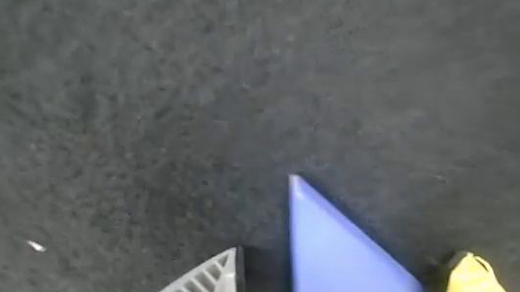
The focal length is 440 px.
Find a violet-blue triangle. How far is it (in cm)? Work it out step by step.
Pixel: (343, 287)
Edges: (291, 284), (418, 281)
Size in the image = sqrt((418 - 291)^2 + (284 - 281)^2) = 127 px
Real size ≈ 3.3 cm
Distance from the camera = focal length * real size / size in the image = 440 * 3.3 / 127 = 11.4 cm
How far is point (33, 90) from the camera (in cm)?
9.6
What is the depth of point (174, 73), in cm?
9.3
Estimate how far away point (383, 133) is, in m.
0.098
